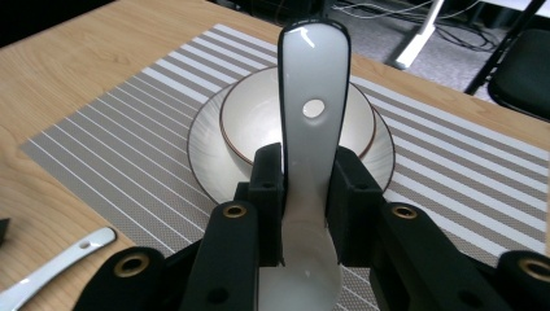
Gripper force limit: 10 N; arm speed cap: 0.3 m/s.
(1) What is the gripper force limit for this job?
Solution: 10 N
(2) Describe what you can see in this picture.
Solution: A black gripper holds a white, dark-rimmed spoon upright over a wooden table. Behind it, a white bowl with a brown rim sits on a matching plate, on a grey and white striped placemat. Another white utensil lies at the lower left, and cables and a white furniture leg show in the background.
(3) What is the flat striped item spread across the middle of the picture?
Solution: It is a grey and white placemat.
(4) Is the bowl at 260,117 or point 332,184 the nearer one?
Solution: point 332,184
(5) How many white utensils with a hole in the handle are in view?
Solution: There are two.
